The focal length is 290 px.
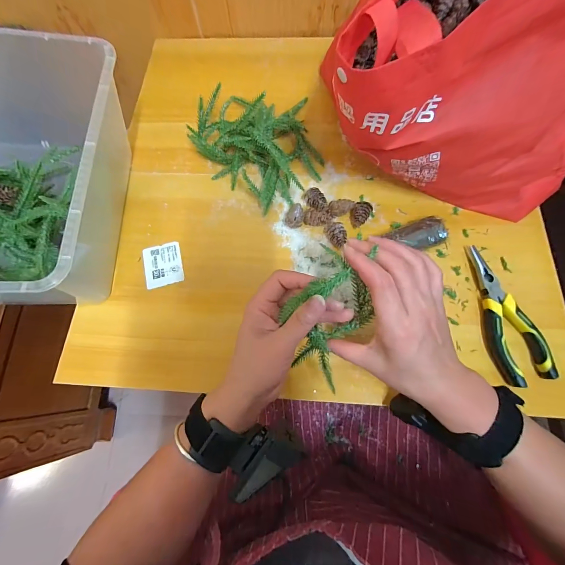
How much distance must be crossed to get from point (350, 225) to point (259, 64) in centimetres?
35.9

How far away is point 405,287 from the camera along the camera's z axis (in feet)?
0.74

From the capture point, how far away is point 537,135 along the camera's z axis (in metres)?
0.31

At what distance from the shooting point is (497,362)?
1.067 ft

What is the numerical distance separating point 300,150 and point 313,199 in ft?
0.29

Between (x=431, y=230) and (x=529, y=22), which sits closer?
(x=529, y=22)

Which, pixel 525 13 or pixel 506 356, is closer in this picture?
pixel 525 13

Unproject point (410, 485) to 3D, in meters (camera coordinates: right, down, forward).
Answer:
(0.144, 0.228, 0.333)

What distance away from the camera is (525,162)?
0.33 metres

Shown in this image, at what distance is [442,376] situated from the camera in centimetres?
23.0

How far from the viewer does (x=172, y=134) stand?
45.8 centimetres

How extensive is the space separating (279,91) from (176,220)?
290 mm

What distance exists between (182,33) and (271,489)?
751 millimetres

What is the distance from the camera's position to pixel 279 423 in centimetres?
36.6

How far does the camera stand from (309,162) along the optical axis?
0.41m

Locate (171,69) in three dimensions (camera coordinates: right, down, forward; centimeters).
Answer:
(-19.6, -37.9, 50.5)

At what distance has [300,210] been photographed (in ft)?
1.25

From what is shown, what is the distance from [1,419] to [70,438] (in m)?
0.17

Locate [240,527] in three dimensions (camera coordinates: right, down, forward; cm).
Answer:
(-4.5, 26.4, 31.9)

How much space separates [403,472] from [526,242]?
0.32 meters

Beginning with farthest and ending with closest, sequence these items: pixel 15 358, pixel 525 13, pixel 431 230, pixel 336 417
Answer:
pixel 15 358 → pixel 336 417 → pixel 431 230 → pixel 525 13

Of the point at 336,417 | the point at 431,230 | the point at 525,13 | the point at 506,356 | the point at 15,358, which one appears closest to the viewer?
the point at 525,13

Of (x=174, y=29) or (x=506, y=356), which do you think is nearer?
(x=506, y=356)
